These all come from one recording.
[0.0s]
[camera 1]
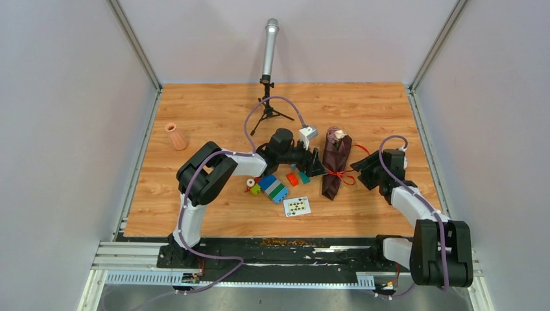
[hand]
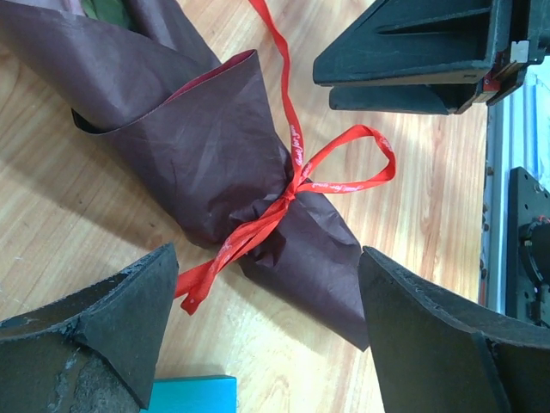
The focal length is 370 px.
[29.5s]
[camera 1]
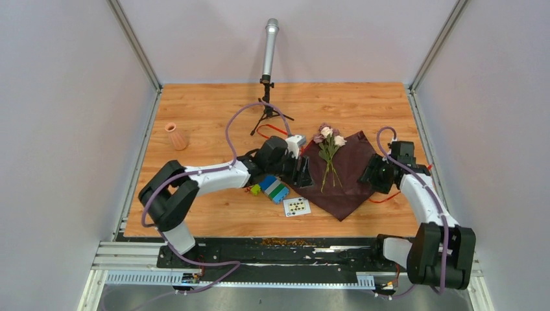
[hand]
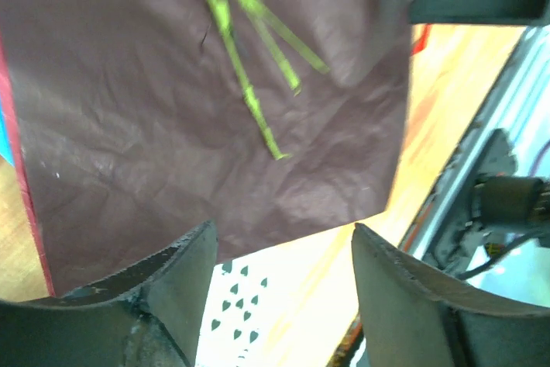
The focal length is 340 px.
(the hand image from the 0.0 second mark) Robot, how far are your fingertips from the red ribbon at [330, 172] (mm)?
approximately 132 millimetres
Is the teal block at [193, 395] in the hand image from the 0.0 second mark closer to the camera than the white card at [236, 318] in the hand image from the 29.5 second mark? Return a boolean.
true
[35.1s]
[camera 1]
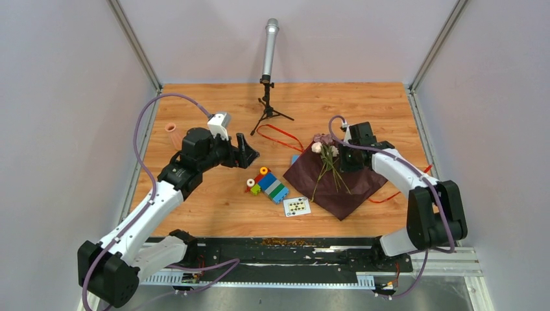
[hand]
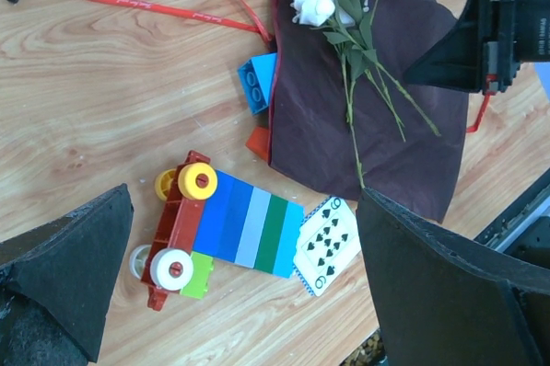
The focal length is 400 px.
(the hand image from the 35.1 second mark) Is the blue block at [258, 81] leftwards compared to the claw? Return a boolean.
false
